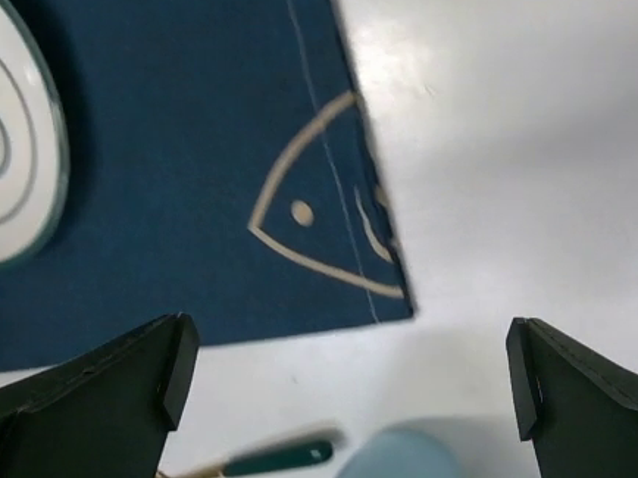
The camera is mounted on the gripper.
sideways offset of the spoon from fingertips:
3.3 cm to the left.
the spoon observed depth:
33.2 cm.
